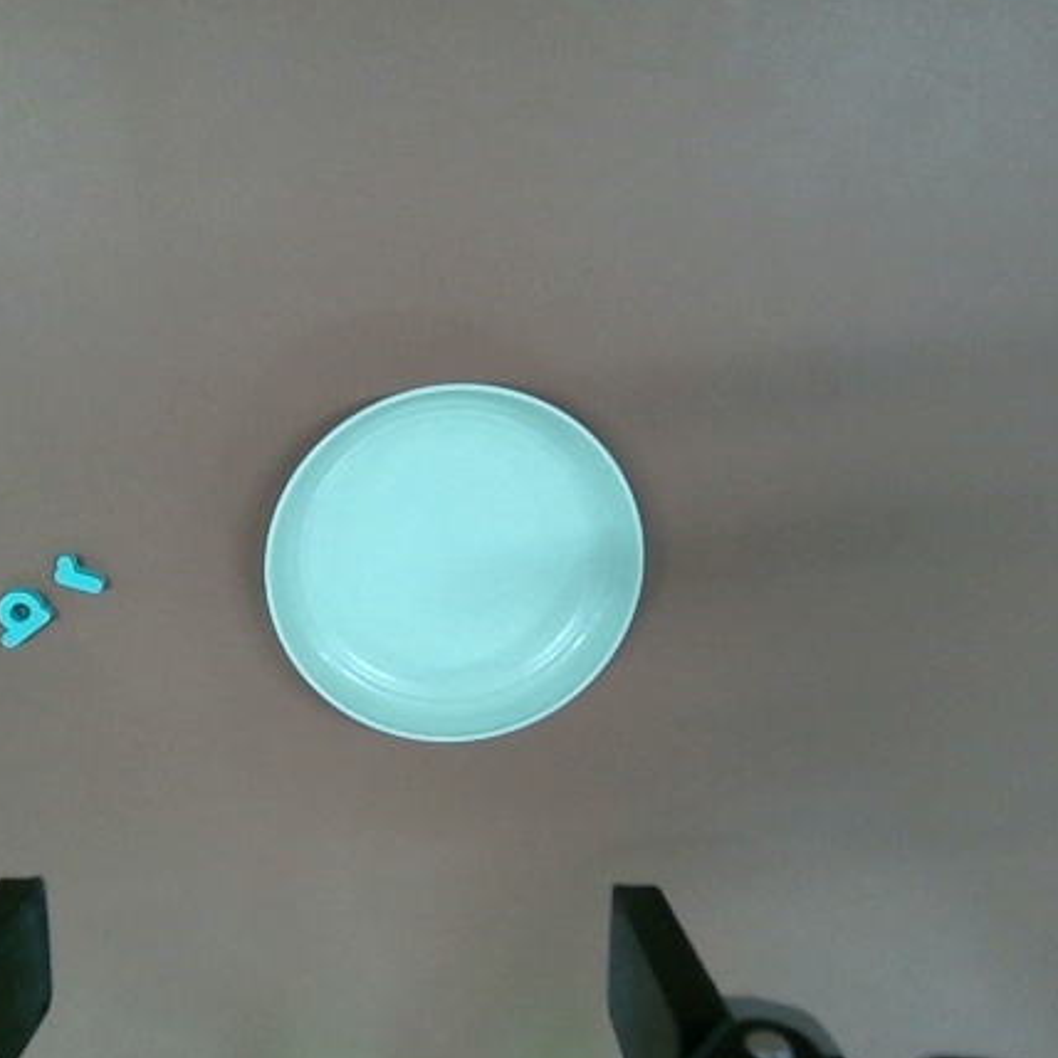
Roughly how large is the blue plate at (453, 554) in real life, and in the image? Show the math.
True size ≈ 19.7 cm
Edges: (265, 562), (641, 562)
Size in pixels = 641 - 265 = 376 px
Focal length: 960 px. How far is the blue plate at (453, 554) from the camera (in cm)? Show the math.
Distance from the camera = focal length · true size / size in pixels = 960 · 19.7 / 376 = 50.3 cm
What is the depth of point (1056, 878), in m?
0.617
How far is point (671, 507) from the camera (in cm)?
52.0
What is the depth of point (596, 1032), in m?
0.640
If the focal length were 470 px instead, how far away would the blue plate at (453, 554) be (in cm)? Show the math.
Distance from the camera = focal length · true size / size in pixels = 470 · 19.7 / 376 = 24.6 cm
